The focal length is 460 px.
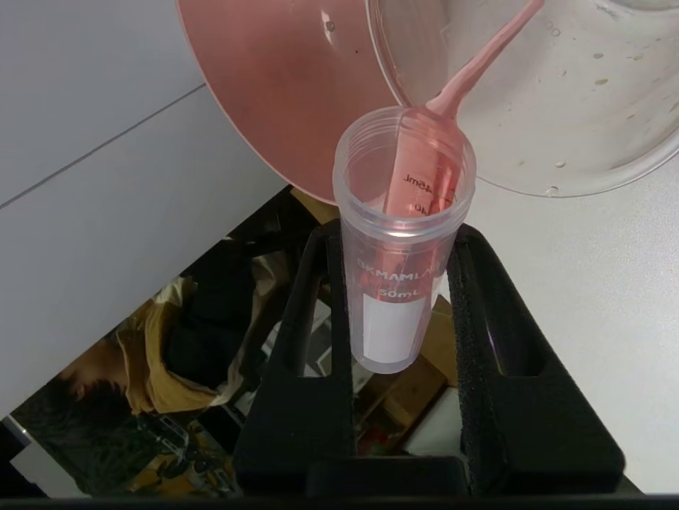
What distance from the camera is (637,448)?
341mm

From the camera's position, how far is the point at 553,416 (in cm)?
6.9

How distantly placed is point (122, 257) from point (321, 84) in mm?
392

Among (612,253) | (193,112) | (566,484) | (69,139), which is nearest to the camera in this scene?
(566,484)

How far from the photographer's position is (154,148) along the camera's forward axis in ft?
1.454

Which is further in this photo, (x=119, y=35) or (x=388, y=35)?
(x=119, y=35)

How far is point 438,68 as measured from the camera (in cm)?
19.9

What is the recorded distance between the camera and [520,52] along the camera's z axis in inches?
8.34

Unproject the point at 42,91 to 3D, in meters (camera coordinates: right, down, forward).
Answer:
(-0.190, -0.105, 0.298)

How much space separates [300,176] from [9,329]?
40.4 cm

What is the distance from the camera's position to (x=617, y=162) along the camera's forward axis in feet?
0.337

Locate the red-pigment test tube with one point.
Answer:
[395, 311]

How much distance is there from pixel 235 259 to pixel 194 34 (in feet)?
2.771

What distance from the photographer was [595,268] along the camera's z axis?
260 mm

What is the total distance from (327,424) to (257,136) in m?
0.235

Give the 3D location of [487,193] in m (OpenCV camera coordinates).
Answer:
(0.093, -0.039, 0.283)

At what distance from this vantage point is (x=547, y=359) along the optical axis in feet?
0.259

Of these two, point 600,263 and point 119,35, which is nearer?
point 600,263

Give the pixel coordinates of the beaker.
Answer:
(568, 106)
